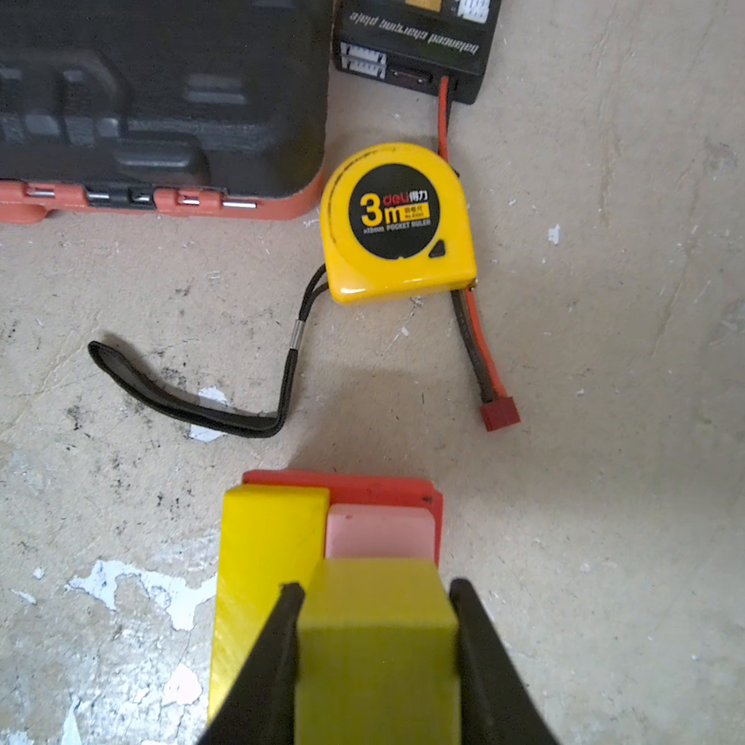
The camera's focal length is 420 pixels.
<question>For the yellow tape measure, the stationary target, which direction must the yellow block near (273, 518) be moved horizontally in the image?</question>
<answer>Right.</answer>
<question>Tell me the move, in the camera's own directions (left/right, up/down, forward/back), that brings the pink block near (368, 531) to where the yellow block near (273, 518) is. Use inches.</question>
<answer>Left by 1.0 inches; up by 0.1 inches; forward by 0.0 inches.</answer>
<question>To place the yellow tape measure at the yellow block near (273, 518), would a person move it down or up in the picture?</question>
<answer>Down.</answer>
